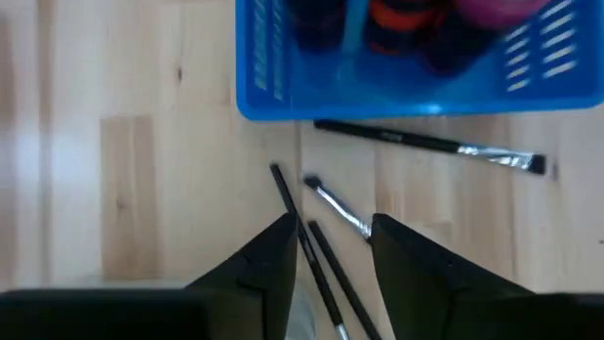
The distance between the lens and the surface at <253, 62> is 146 millimeters.
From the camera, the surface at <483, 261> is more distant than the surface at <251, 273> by 117 millimeters.
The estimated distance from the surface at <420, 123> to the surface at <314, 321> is 135 millimeters.
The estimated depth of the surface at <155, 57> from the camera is 207 millimeters.
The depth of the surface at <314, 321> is 191 millimeters.
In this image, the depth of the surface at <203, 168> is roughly 202 millimeters.
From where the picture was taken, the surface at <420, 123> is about 187 millimeters away.
